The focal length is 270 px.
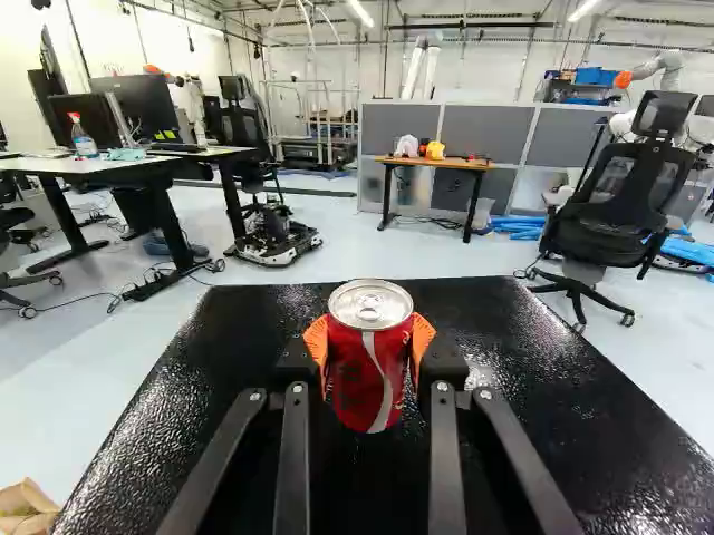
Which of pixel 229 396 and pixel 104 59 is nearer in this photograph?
pixel 229 396

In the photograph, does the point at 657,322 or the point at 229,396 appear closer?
the point at 229,396

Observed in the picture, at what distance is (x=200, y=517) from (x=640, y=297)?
270.6cm

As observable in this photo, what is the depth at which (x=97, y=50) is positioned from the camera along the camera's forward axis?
449.0cm

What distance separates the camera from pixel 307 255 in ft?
7.365

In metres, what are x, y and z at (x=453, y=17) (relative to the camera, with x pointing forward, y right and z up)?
(5.692, 1.879, 5.782)

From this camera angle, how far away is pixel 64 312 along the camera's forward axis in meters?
1.519

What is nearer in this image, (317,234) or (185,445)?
(185,445)

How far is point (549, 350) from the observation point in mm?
293

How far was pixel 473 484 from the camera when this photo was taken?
0.596 feet

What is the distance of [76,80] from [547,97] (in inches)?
282.19

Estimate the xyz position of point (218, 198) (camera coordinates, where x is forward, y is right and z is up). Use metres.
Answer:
(3.687, -2.084, 1.136)

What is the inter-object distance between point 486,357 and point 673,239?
11.236 feet

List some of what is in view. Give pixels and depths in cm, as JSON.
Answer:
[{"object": "small wooden table", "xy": [434, 164], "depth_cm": 227.9}, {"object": "red drink can", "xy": [368, 373], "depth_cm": 16.4}, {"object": "black office chair", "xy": [625, 195], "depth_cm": 125.6}]

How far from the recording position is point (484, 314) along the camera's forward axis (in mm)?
346

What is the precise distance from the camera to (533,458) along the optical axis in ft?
0.309

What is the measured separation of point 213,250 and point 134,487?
2457 millimetres

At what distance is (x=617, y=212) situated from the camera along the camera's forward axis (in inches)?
51.72
